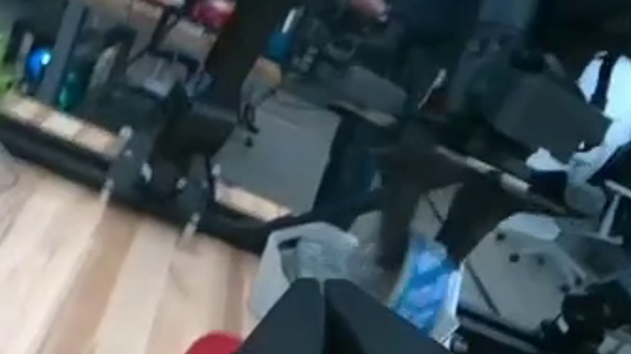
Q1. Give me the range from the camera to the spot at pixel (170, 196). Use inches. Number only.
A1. 28.5

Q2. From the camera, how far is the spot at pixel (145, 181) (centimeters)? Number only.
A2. 73.1

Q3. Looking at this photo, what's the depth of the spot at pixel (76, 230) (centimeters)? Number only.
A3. 61.6

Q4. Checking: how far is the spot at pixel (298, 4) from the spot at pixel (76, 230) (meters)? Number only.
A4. 0.328

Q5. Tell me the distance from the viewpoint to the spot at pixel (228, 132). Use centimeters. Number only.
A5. 72.2

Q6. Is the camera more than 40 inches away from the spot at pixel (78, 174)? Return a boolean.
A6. False

